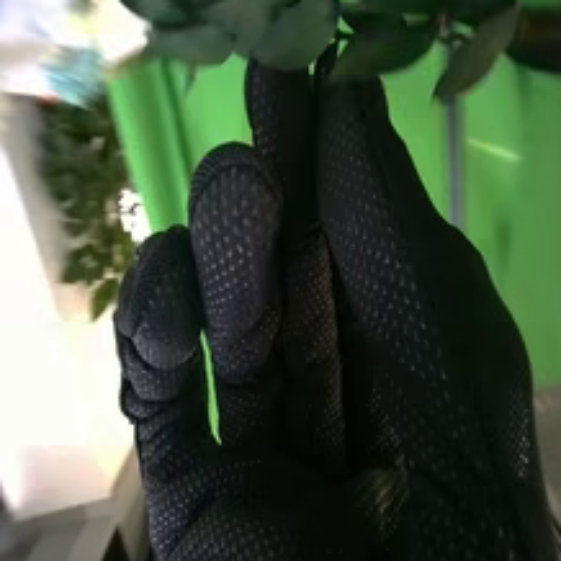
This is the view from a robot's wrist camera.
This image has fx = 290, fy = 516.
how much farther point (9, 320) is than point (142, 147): 1.13 m
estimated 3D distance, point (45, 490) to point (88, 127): 1.92 m
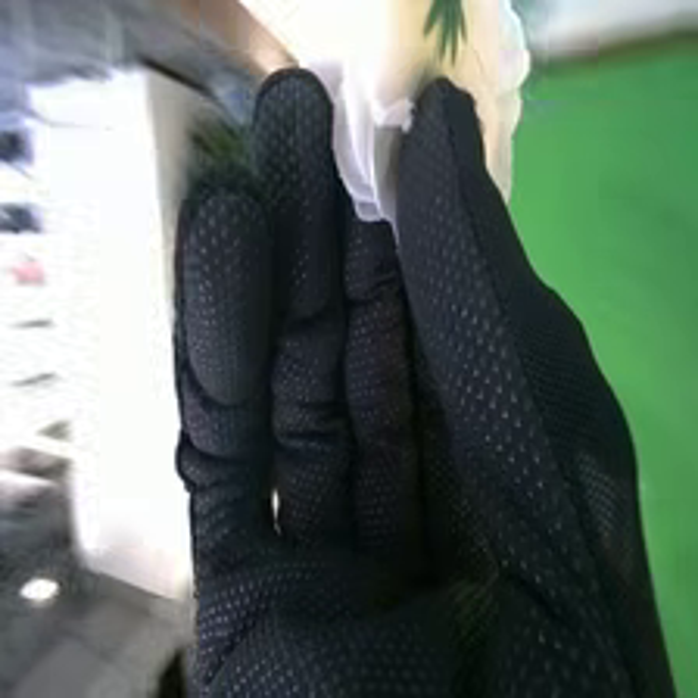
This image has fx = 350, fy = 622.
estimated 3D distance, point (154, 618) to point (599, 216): 3.01 m
